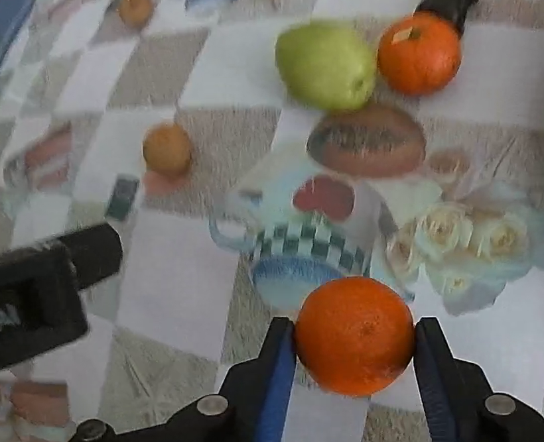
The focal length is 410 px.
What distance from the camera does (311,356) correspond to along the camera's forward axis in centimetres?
11.4

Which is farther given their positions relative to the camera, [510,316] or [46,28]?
[46,28]

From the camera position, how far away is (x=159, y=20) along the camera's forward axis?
10.43 inches

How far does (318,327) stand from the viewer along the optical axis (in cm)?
11.3

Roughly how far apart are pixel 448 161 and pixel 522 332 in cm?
7.7

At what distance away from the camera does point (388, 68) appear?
0.158 metres

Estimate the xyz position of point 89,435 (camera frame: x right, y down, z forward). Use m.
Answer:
(-0.040, 0.043, 0.070)

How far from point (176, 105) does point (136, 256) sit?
88 millimetres

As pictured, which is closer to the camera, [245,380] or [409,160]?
[245,380]

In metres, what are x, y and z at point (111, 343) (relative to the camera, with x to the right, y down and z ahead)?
(-0.087, 0.063, 0.197)

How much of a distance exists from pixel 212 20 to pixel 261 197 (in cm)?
13.7

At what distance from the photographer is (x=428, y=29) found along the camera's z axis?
0.147 meters

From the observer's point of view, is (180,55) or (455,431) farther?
(180,55)

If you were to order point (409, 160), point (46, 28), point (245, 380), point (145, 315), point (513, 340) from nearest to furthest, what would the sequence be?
point (245, 380) → point (513, 340) → point (409, 160) → point (145, 315) → point (46, 28)

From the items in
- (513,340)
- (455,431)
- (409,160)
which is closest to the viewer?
(455,431)

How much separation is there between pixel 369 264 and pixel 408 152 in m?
0.051

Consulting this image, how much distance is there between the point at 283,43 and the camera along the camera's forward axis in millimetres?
170

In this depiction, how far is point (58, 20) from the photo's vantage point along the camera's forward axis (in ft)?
1.125

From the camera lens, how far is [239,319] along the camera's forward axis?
173 mm

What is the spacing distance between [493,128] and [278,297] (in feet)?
0.386

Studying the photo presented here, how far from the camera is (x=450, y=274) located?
14.4 centimetres

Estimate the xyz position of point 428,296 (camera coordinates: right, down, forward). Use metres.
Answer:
(0.059, 0.029, 0.146)

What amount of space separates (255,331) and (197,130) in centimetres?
11.0
